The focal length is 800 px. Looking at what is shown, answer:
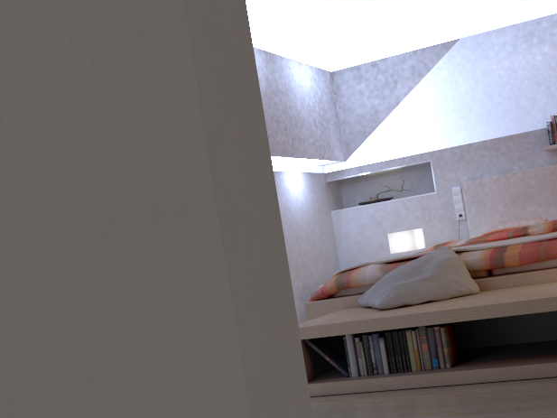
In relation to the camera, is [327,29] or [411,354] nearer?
[411,354]

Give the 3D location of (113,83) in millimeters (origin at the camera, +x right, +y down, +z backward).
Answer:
(-280, -214, -1407)

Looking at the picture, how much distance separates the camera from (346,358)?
11.7 ft

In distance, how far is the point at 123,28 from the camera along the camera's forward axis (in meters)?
1.39

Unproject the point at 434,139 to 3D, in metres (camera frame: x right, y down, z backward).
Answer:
(1.36, -0.61, -6.90)

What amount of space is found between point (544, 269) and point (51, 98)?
2.82 metres

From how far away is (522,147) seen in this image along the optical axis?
21.5ft

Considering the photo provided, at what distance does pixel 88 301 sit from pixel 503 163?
18.6 ft

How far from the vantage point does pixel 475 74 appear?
6.73 metres

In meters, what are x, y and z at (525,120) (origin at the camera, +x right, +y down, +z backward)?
(2.05, -0.74, -6.53)

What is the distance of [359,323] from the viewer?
331 cm

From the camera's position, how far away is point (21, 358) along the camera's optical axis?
1.53 metres

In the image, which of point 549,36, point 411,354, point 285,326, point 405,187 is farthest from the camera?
point 405,187

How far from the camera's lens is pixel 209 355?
4.36 feet

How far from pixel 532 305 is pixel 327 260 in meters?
4.20

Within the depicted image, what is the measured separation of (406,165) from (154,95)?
19.1ft

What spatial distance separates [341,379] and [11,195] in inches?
85.2

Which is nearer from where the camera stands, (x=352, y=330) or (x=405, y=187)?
(x=352, y=330)

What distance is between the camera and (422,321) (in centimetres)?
319

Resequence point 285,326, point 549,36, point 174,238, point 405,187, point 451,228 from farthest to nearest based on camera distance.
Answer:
point 405,187
point 451,228
point 549,36
point 285,326
point 174,238

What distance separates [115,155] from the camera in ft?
4.62

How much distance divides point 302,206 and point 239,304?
557 cm

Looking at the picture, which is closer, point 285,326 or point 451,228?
point 285,326
